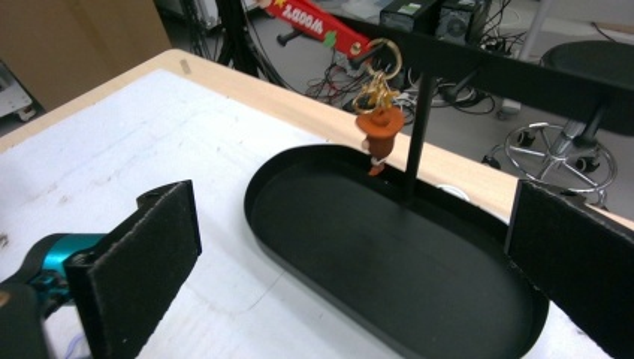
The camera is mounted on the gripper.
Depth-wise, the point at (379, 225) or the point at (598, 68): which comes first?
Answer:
The point at (379, 225).
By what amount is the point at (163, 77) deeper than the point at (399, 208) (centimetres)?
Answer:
24.2 centimeters.
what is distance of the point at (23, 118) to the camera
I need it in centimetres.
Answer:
160.0 centimeters.
